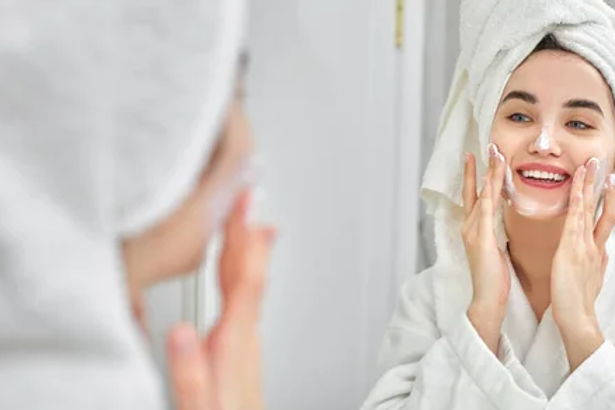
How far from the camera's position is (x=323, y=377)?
39.0 inches

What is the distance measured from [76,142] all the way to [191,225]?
0.37 feet

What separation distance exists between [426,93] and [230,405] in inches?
16.6

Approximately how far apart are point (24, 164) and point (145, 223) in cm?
9

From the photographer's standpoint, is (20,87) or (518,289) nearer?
(20,87)

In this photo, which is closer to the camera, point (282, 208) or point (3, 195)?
point (3, 195)

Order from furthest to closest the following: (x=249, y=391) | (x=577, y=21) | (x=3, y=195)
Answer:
(x=577, y=21)
(x=249, y=391)
(x=3, y=195)

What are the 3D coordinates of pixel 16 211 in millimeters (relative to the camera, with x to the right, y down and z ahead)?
(-177, 4, 548)

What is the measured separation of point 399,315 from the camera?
98cm

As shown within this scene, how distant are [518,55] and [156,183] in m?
0.46

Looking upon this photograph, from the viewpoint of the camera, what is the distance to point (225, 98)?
0.64m

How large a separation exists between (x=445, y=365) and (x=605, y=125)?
0.97 ft

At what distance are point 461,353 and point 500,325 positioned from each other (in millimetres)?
51

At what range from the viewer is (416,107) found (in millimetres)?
956

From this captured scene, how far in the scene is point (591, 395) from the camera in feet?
2.87

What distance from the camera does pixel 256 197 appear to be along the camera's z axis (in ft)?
2.52

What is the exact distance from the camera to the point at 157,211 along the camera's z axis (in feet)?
2.02

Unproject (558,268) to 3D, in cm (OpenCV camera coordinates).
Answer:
(25, 6, 90)

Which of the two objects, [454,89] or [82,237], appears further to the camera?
[454,89]

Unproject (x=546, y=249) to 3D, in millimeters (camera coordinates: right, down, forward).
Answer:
(240, 44, 900)

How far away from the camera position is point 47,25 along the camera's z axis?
570 mm

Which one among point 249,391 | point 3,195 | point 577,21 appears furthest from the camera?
point 577,21

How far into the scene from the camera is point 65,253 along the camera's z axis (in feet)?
1.83
